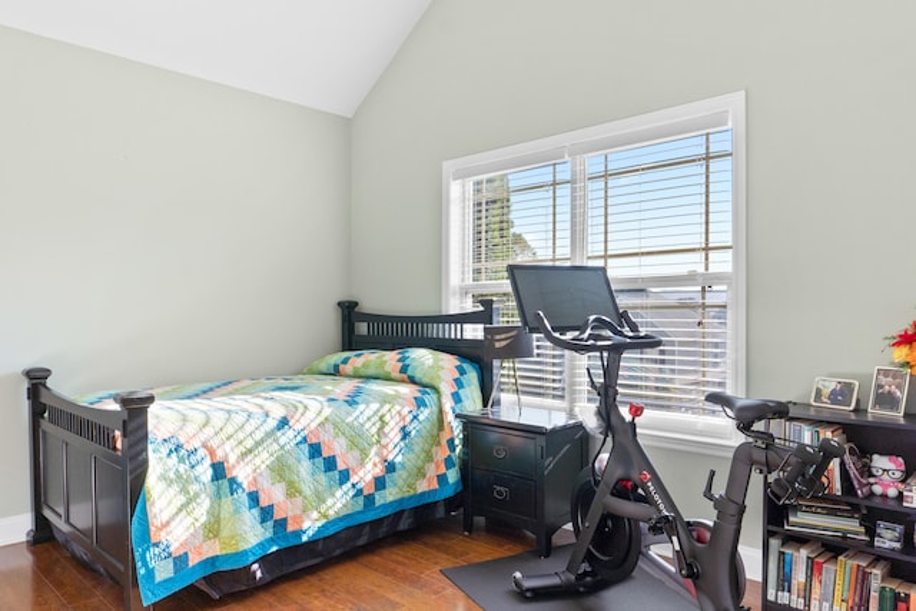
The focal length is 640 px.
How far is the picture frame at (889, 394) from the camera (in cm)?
216.6
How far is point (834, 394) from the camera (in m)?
2.294
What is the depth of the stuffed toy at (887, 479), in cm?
209.8
